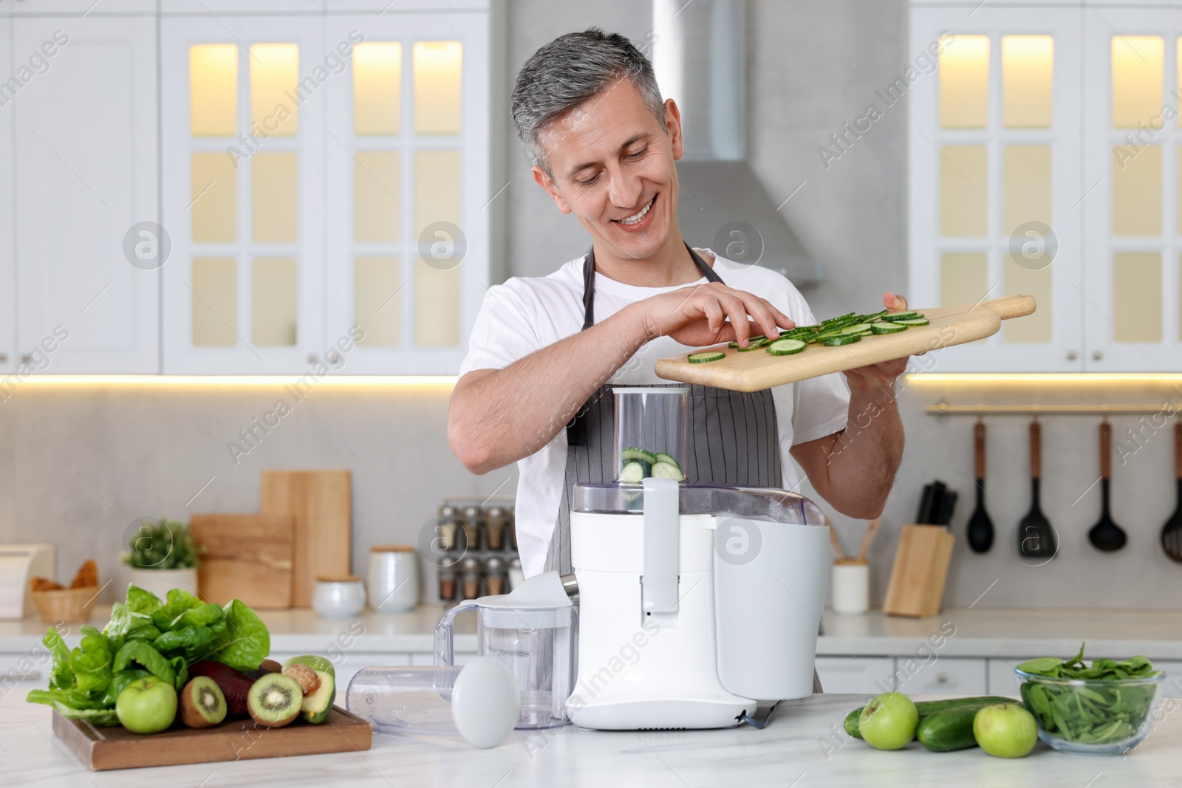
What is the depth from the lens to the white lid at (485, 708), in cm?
104.6
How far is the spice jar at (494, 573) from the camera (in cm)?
285.5
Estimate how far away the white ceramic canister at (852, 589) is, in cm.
274.8
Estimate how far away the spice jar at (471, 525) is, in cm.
288.9
